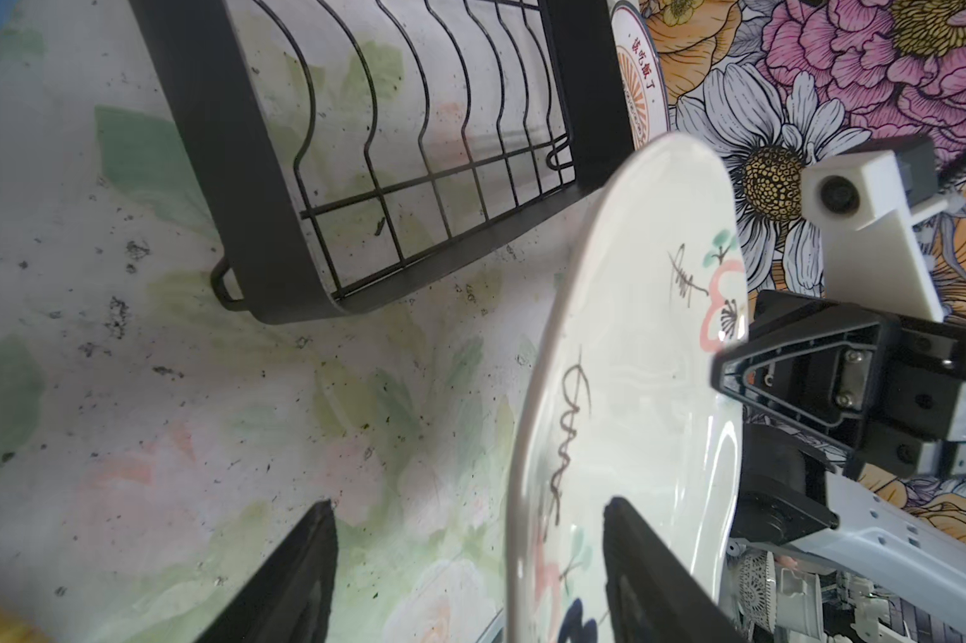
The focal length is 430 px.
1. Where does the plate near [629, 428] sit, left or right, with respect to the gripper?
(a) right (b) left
a
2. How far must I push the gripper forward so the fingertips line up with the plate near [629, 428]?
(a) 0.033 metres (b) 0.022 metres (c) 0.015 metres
a
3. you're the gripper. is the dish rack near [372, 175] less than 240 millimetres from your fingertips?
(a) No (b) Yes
b
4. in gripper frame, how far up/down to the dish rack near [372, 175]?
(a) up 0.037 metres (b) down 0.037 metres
a
